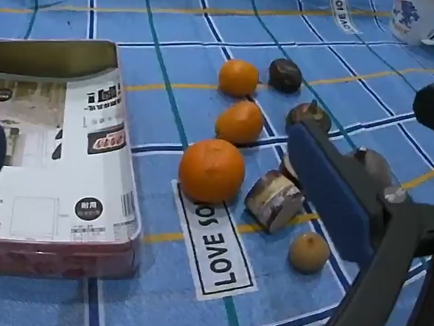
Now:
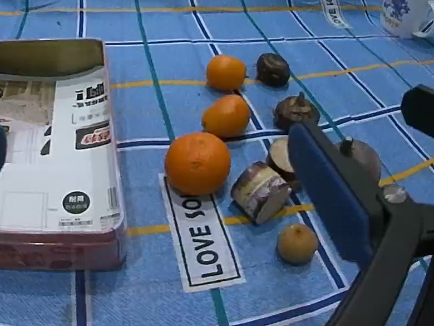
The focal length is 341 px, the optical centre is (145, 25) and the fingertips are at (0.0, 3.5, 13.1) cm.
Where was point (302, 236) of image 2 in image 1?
[314, 245]
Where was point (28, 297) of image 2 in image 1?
[40, 305]
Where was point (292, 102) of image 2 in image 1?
[304, 109]
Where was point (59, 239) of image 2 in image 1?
[72, 248]
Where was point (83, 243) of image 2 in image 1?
[97, 253]
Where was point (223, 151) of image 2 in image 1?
[238, 159]
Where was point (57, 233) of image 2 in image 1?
[69, 242]
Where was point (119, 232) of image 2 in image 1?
[136, 242]
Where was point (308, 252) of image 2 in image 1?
[320, 261]
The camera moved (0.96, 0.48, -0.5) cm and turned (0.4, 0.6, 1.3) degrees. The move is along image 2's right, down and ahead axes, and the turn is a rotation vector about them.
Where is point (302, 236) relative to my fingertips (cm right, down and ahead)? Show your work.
Match in image 1: (314, 245)
Lens distortion: too large to triangulate
Depth ≈ 16.3 cm
Right of the camera ≈ 9.5 cm
Down from the camera ≈ 12.8 cm
Offset = (right, down, depth) - fingertips = (9.5, 12.8, 16.3) - (0.0, 3.5, 13.1) = (9.5, 9.3, 3.2) cm
Between the fingers? no
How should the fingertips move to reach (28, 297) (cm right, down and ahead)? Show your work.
Match in image 1: (40, 305)
Lens distortion: too large to triangulate
Depth ≈ 14.1 cm
Right of the camera ≈ -6.7 cm
Down from the camera ≈ 15.6 cm
Offset = (right, down, depth) - fingertips = (-6.7, 15.6, 14.1) - (0.0, 3.5, 13.1) = (-6.7, 12.1, 1.0) cm
Between the fingers? no
